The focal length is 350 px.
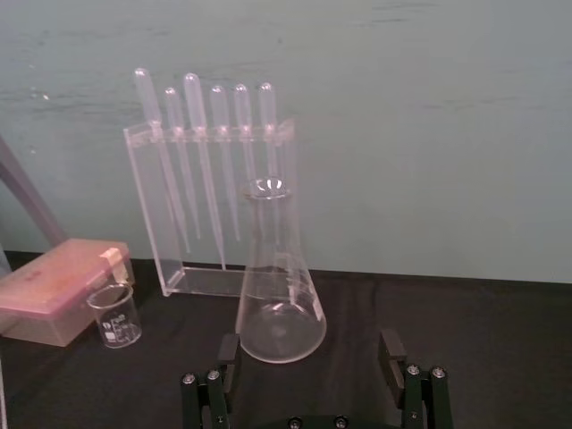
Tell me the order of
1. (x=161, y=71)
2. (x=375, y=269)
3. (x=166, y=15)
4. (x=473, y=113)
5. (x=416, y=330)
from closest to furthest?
(x=416, y=330)
(x=473, y=113)
(x=166, y=15)
(x=161, y=71)
(x=375, y=269)

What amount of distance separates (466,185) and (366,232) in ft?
0.629

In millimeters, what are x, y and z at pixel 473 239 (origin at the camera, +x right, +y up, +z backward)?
(332, -34, -633)

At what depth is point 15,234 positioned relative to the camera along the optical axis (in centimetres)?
87.4

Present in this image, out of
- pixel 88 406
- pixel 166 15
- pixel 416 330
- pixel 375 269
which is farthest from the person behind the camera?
pixel 375 269

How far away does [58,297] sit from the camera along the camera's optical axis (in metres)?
0.331

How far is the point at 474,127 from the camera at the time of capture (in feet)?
1.832

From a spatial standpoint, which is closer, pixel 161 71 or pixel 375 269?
pixel 161 71

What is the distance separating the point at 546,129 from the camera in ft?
1.766

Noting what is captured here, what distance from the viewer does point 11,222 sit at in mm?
859

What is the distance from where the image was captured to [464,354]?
0.307 meters

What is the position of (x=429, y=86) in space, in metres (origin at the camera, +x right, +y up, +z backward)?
(0.219, 0.210, -0.548)

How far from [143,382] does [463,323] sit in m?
0.298

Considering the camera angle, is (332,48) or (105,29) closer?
(332,48)

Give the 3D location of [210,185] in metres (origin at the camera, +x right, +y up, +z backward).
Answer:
(-0.082, 0.036, -0.366)

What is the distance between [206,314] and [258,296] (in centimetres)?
8.6

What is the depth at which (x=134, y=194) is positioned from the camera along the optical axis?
2.497 feet

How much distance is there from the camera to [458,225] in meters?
0.629

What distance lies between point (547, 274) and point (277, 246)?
1.940 feet

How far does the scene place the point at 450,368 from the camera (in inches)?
11.58

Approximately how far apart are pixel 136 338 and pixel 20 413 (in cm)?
9.9

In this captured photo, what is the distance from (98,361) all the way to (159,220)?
5.88 inches

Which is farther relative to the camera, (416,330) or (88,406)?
(416,330)
